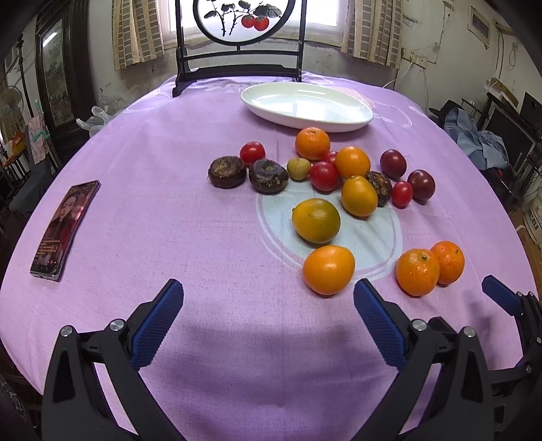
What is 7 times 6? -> Forty-two.
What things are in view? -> A table with a purple cloth, assorted round fruits, a white dish, a phone-like dark red object, a chair and black gripper fingers.
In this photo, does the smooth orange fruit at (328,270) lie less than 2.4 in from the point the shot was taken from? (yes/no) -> no
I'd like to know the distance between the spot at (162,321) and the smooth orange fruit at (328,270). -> Somewhere around 4.2 in.
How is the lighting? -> The table is brightly and evenly lit, with daylight coming from the window behind it.
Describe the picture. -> Black gripper fingers reach over a purple-covered table with scattered round fruits, a white oval dish and a flat dark red object, in a room with a curtained window.
